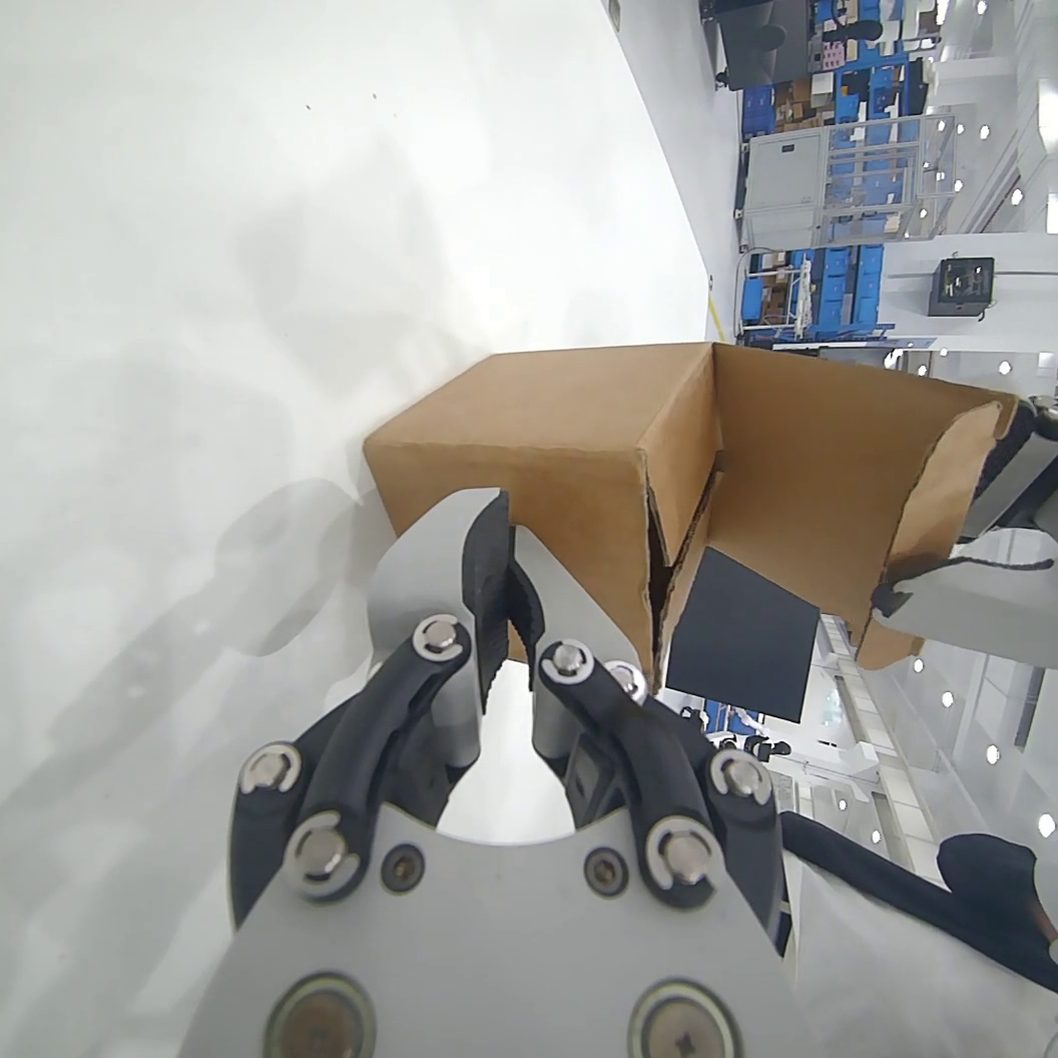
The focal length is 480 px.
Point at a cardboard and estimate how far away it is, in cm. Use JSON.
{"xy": [826, 475], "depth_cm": 13.9}
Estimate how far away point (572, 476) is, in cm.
11.6
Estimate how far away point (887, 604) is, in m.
0.118
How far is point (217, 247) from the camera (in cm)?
9.6
